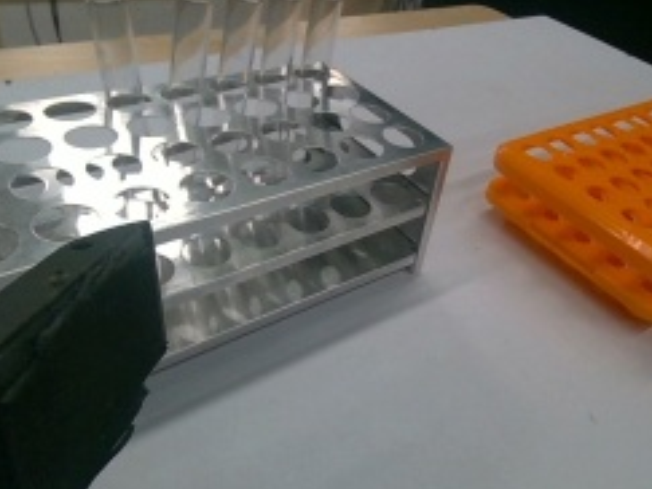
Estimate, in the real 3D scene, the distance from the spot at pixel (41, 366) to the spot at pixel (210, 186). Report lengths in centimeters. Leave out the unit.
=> 15.1
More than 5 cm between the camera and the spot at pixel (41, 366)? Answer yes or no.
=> yes
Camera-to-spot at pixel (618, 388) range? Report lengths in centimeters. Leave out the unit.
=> 25.1
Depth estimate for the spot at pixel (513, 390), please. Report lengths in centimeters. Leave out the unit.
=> 24.5
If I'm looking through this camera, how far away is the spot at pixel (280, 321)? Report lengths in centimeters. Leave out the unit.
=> 26.4
